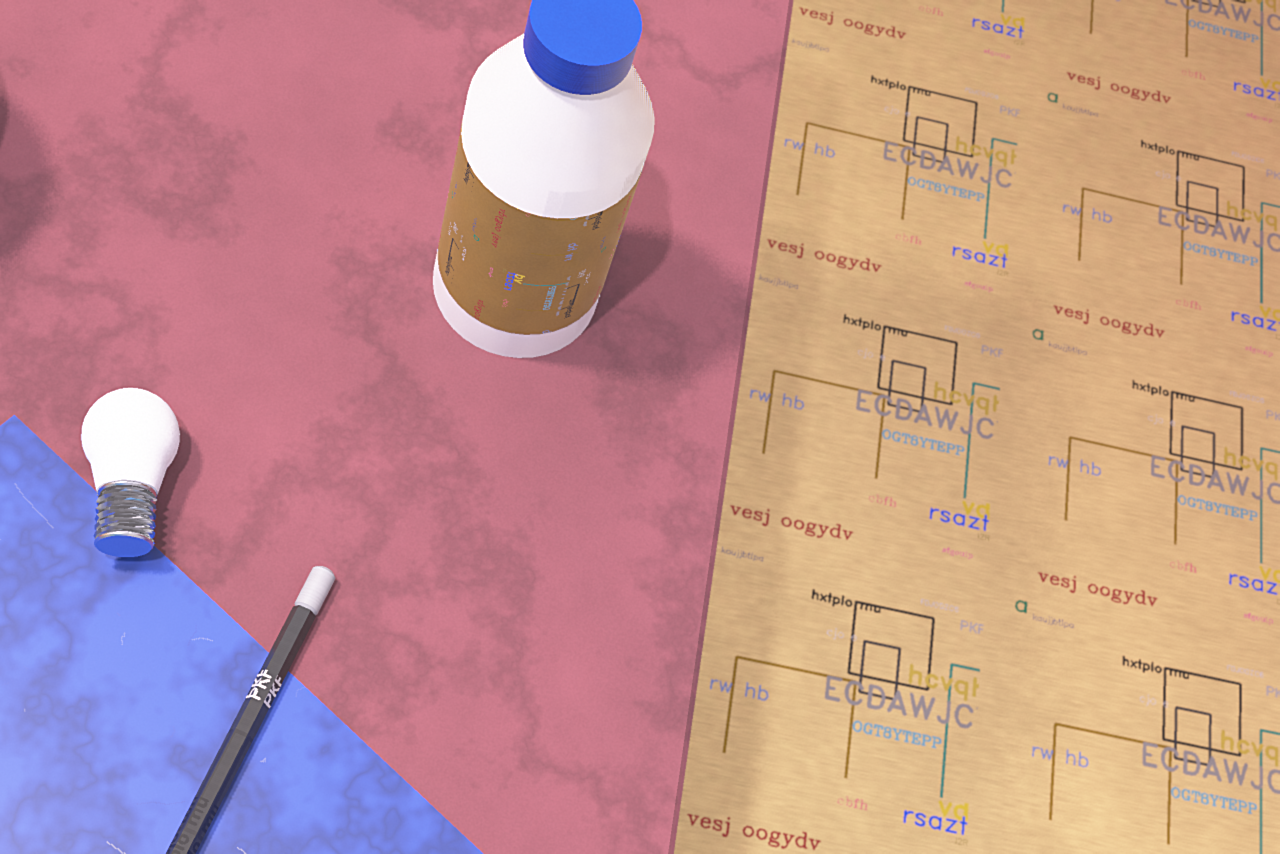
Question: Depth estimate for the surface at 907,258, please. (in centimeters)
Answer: 162.4 cm.

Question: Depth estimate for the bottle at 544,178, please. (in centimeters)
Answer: 56.9 cm.

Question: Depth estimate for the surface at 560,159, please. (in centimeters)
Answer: 56.6 cm.

